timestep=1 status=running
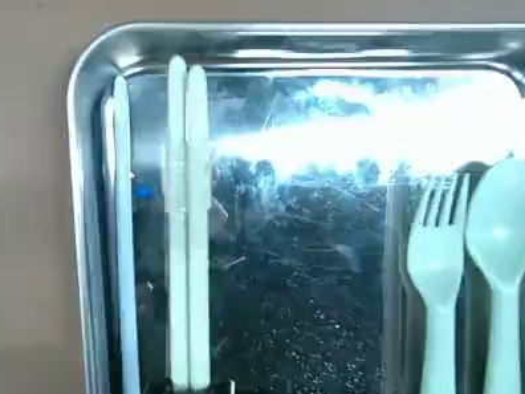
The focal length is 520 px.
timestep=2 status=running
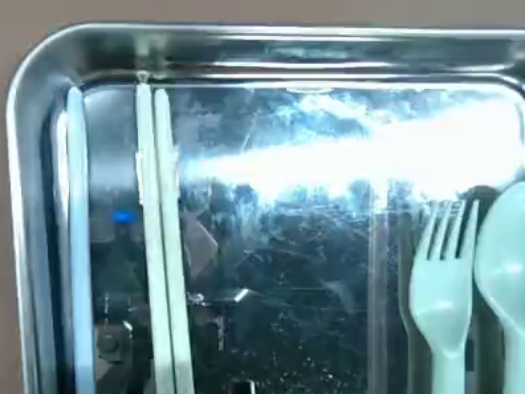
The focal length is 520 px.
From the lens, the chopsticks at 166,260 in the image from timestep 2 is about 6.8 in away.
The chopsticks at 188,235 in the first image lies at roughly 6.3 in from the camera.
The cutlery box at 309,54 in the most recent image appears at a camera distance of 7.3 in.
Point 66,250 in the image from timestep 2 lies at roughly 6.5 in from the camera.
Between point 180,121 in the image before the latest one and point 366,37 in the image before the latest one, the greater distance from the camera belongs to point 366,37 in the image before the latest one.
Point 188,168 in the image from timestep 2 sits 7.2 in from the camera.
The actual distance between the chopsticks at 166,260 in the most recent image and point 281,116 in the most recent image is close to 2.6 in.
